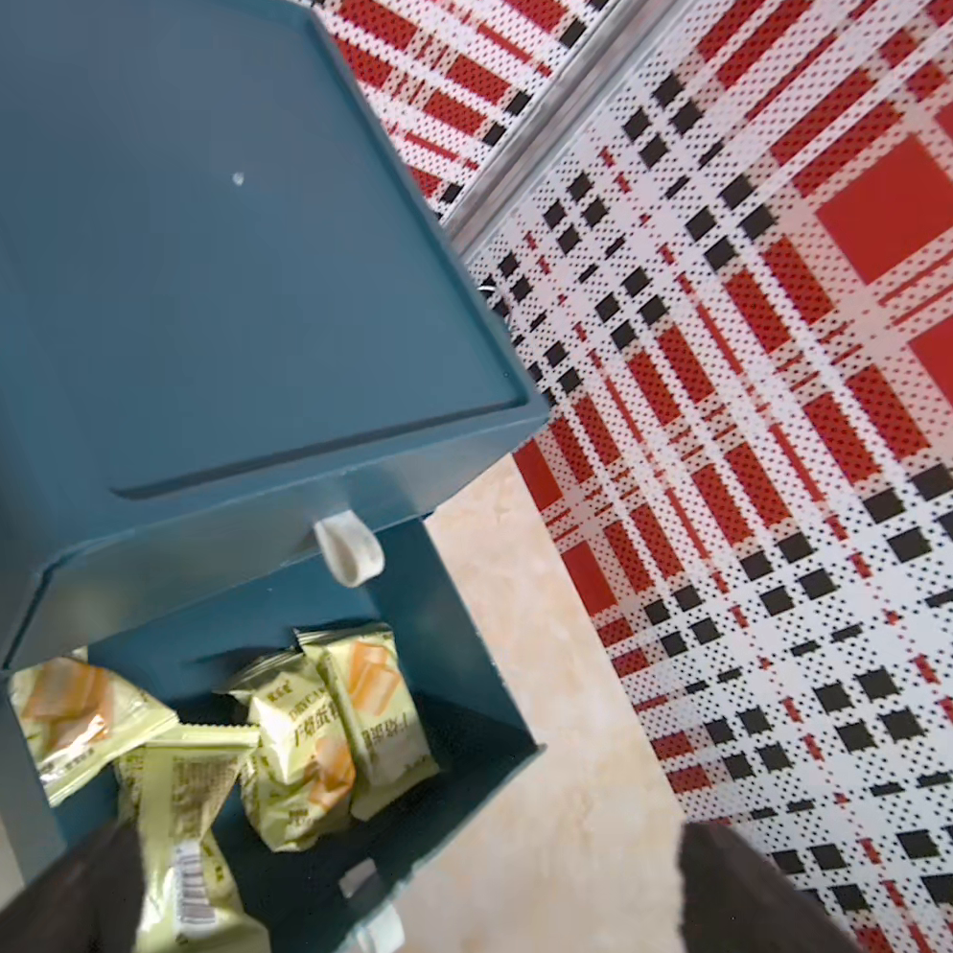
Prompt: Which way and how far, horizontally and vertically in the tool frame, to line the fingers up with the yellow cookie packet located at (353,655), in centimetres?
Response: Move 2.4 centimetres left and 11.3 centimetres down.

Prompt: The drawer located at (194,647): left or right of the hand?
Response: Left, I think.

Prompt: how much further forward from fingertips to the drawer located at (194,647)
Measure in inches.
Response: 6.2 inches or so.

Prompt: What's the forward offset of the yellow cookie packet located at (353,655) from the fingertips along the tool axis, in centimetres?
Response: 17.8 centimetres along the approach axis.

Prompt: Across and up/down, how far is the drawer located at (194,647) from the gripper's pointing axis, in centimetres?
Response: It's 9.0 centimetres left and 9.2 centimetres down in the gripper's frame.

